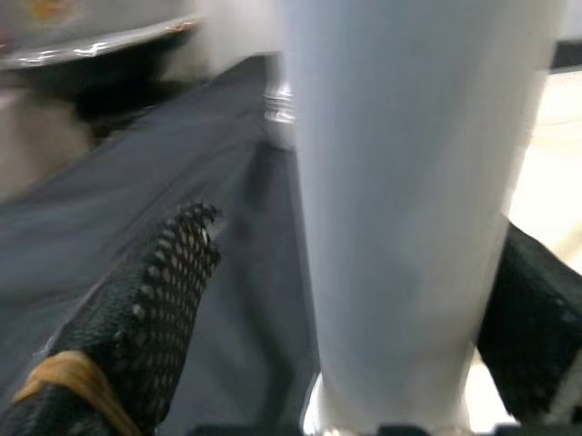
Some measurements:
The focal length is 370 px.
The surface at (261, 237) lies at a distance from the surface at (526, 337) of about 25 centimetres.
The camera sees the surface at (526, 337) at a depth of 6 centimetres.
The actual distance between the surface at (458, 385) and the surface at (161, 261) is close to 7 centimetres.
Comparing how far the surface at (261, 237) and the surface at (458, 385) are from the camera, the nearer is the surface at (458, 385).
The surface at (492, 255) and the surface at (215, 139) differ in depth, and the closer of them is the surface at (492, 255).
